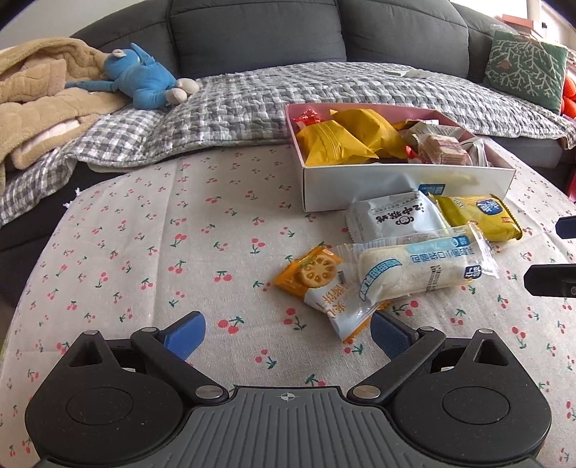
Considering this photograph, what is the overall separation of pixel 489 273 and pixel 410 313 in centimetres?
7.2

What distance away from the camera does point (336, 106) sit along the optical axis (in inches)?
13.88

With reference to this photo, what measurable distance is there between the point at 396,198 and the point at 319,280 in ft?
0.336

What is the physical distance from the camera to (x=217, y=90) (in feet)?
1.719

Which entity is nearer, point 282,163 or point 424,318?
point 424,318

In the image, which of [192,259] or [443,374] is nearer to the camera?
[443,374]

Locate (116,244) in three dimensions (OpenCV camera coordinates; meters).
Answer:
(-0.181, -0.005, 0.242)

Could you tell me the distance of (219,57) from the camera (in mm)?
661

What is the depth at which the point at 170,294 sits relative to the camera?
0.195 m

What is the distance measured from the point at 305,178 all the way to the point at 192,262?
11.8 cm

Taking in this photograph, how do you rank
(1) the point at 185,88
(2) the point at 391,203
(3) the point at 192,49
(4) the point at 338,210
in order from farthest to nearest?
1. (3) the point at 192,49
2. (1) the point at 185,88
3. (4) the point at 338,210
4. (2) the point at 391,203

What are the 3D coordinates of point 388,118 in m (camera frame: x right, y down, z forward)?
(0.154, -0.203, 0.363)

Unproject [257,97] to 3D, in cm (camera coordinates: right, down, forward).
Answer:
(-5.2, -25.1, 39.1)

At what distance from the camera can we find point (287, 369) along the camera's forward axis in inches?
5.87

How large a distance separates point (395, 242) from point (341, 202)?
0.075 m

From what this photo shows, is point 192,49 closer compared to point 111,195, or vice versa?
point 111,195

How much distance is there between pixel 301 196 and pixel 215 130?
190mm

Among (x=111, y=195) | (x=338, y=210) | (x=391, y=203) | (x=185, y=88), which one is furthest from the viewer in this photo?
(x=185, y=88)

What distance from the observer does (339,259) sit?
190 millimetres

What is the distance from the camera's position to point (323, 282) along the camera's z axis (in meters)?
0.178

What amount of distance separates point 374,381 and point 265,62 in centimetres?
88.8

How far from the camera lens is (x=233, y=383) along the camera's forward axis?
0.471ft

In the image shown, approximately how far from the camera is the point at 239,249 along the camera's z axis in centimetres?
22.6
